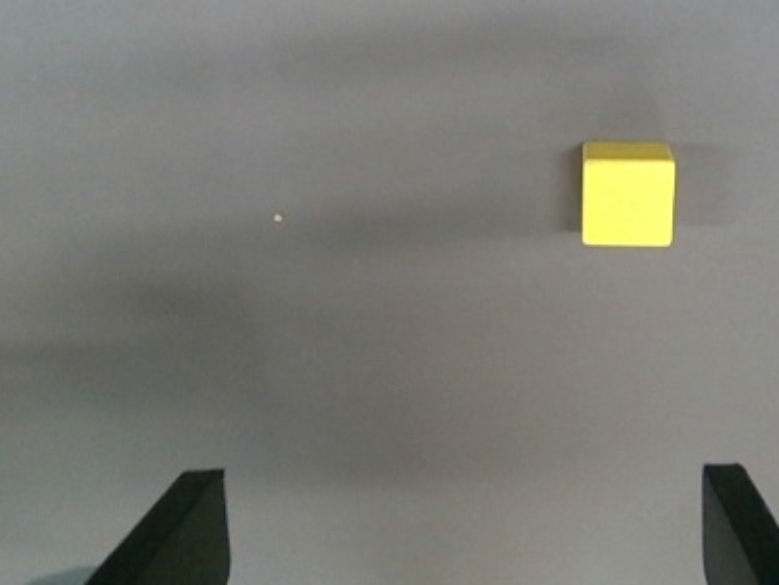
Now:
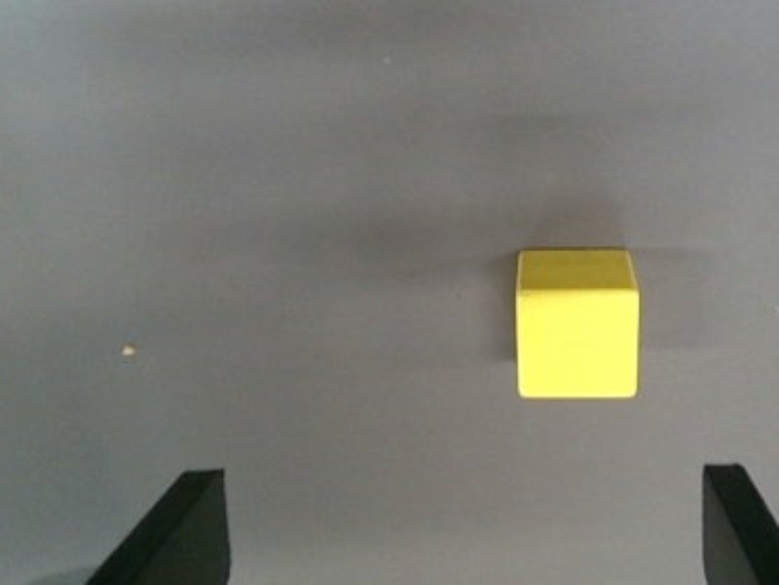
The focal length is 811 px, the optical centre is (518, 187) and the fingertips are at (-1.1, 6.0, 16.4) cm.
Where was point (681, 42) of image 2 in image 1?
out of view
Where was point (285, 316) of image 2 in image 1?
[400, 193]
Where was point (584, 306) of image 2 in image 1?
[633, 171]
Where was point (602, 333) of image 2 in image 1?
[646, 194]
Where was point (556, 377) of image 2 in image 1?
[610, 228]
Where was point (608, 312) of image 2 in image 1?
[651, 177]
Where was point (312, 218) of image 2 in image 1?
[427, 115]
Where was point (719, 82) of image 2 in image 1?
[739, 14]
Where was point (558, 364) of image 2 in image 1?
[612, 217]
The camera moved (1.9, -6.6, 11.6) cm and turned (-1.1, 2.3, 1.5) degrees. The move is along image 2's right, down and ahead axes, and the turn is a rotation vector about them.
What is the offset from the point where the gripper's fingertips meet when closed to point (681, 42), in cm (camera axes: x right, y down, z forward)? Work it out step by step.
In image 1: out of view, so can't triangulate
Estimated depth: about 34.4 cm
Right of the camera = (x - centre x) * depth / focal length = (681 - 518) * 34.4 / 811 = 6.9 cm
Down from the camera = (y - centre y) * depth / focal length = (42 - 187) * 34.4 / 811 = -6.2 cm
From the fingertips = (right, down, depth) - fingertips = (6.9, -6.2, 34.4) - (-1.1, 6.0, 16.4) = (8.0, -12.2, 18.0) cm
Between the fingers? no
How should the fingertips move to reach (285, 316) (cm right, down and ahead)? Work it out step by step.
In image 1: (400, 193)
Lens distortion: small
Corrected for the turn = (400, 193) rotated by (1.1, -2.3, -1.5) degrees = (367, 181)
Shift in y = 181 - 316 = -135 px
Pixels from centre = 181 - 187 = -6 px
Depth = (focal length * move down - pixels from centre * move ahead) / shift = (811 * (-6.6) - (-6) * 11.6) / (-135) = (-5352.6 - (-69.6)) / (-135) = -5283 / (-135) = 39.1 cm
Right of the camera = (x - centre x) * depth / focal length = (285 - 518) * 39.1 / 811 = -11.2 cm
Down from the camera = (y - centre y) * depth / focal length = (316 - 187) * 39.1 / 811 = 6.2 cm
From the fingertips = (right, down, depth) - fingertips = (-11.2, 6.2, 39.1) - (-1.1, 6.0, 16.4) = (-10.1, 0.2, 22.7) cm
Between the fingers? no
